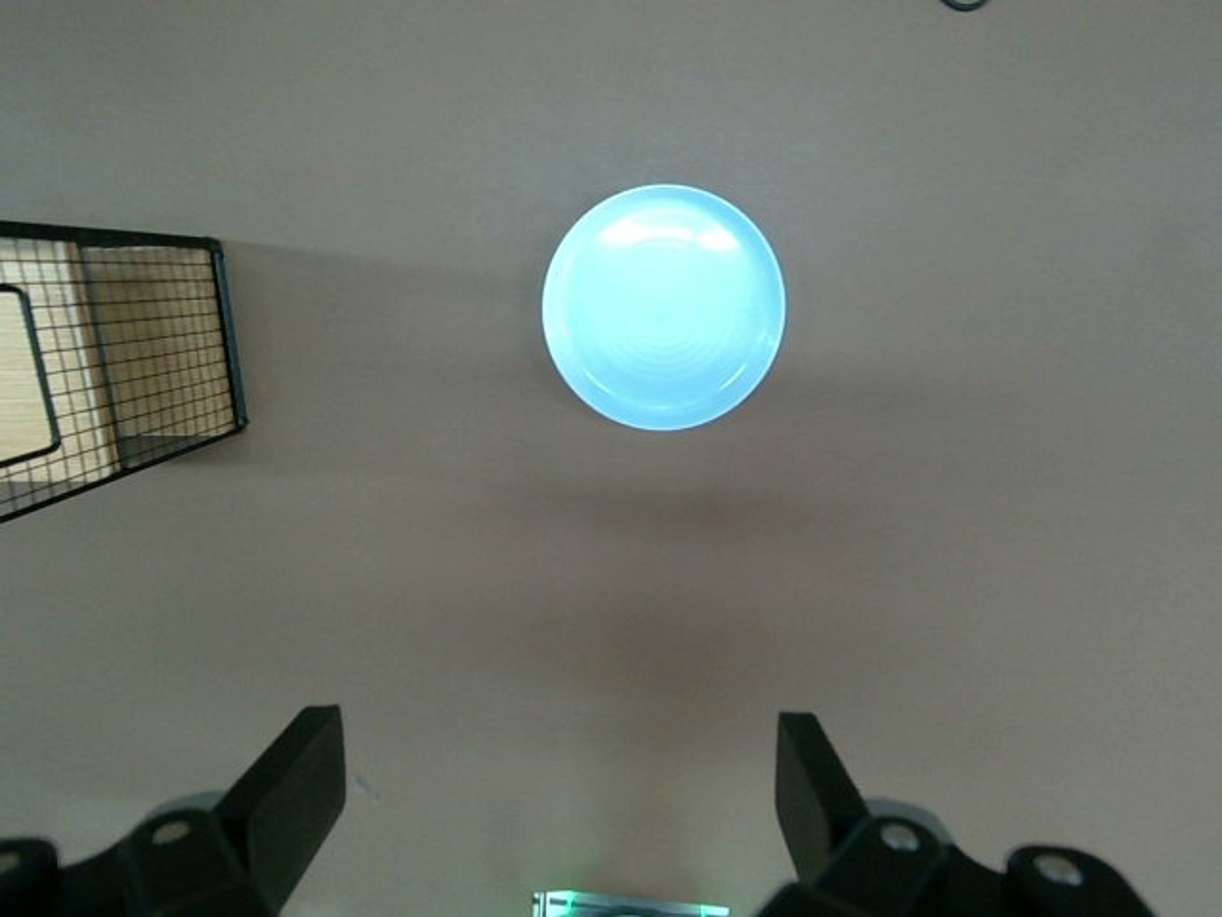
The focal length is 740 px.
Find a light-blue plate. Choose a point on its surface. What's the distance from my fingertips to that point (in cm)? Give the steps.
Where the fingertips would meet: pixel (567, 730), depth ≈ 16.4 cm
Light-blue plate: pixel (663, 287), depth ≈ 57.2 cm
Ahead = object depth - fingertip depth = 57.2 - 16.4 = 40.8 cm
Right of the fingertips ≈ 4.8 cm
Down from the fingertips ≈ -19.4 cm
Total distance = √(ahead² + right² + down²) = √(40.8² + 4.8² + (-19.4)²) = 45.4 cm
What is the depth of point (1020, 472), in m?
0.596
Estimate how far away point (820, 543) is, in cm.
62.3
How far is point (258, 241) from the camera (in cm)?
58.8
